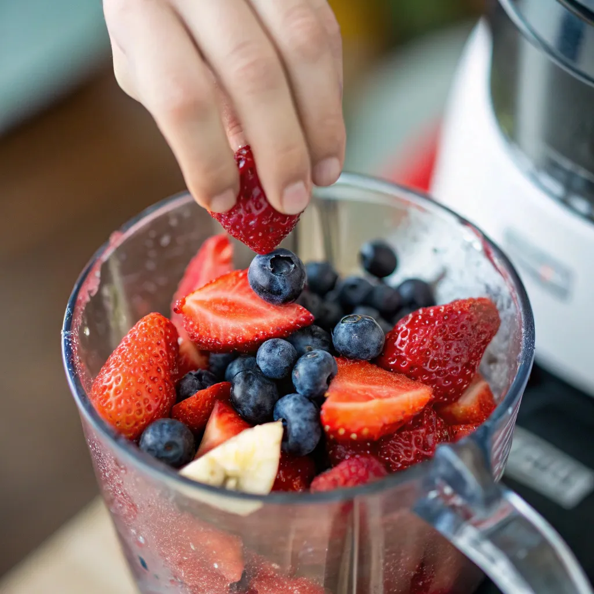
The estimated length of the blueberry seen at 299,424 is 1.7 cm.
The blueberry seen at 299,424 lies at roughly 30.2 cm from the camera.
Tip to tip, the whole strawberry seen at 139,377 measures about 3.5 cm.
A grasp on the dark purple blueberry seen at 276,276 requires a jaw opening of about 1.6 cm.
Tip to tip, the banana slice seen at 241,466 measures about 2.8 cm.
The distance from the camera to the whole strawberry seen at 139,377 is 31.7 cm.
Measured from the camera, the banana slice seen at 241,466 is 29.4 cm away.
